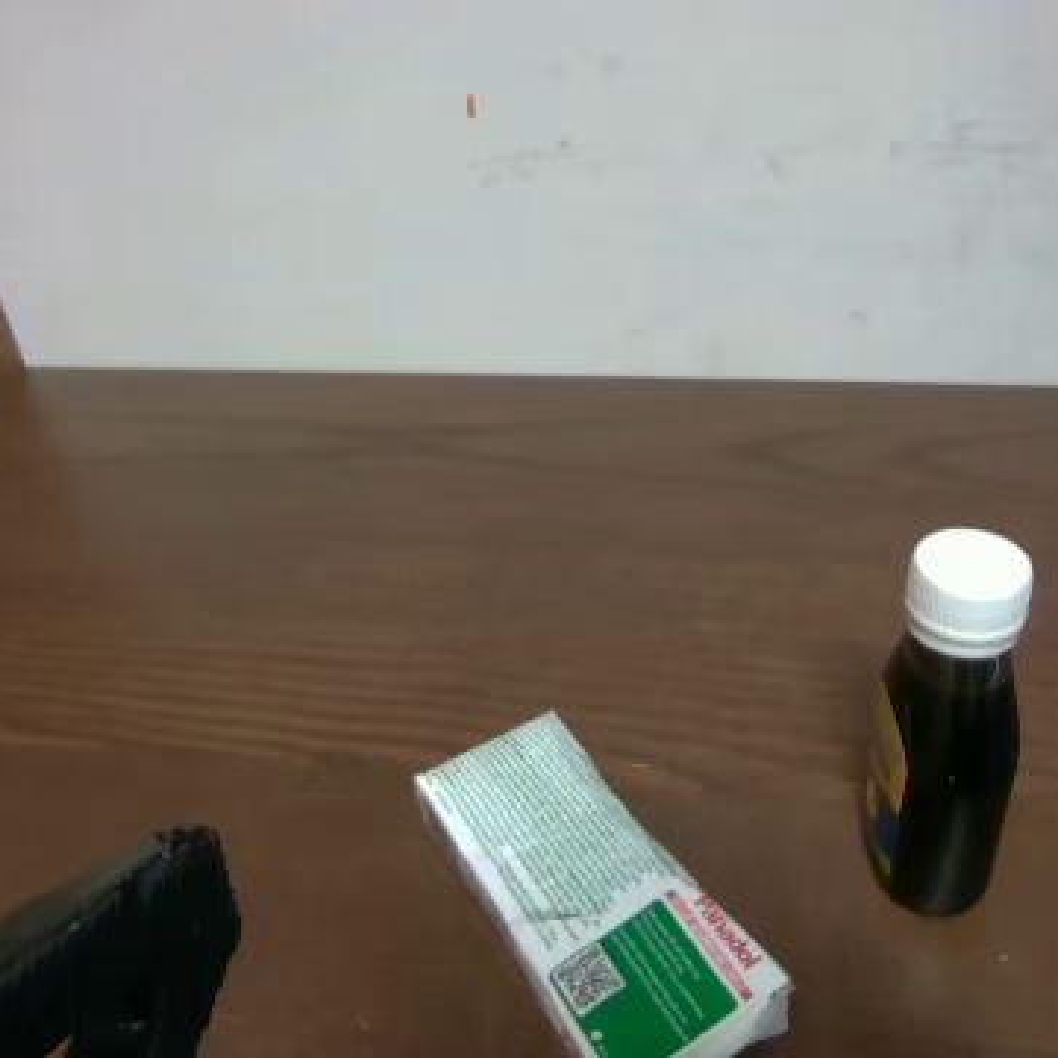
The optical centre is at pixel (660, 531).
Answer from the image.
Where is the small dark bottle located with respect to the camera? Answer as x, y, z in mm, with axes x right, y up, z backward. (71, -49, -242)
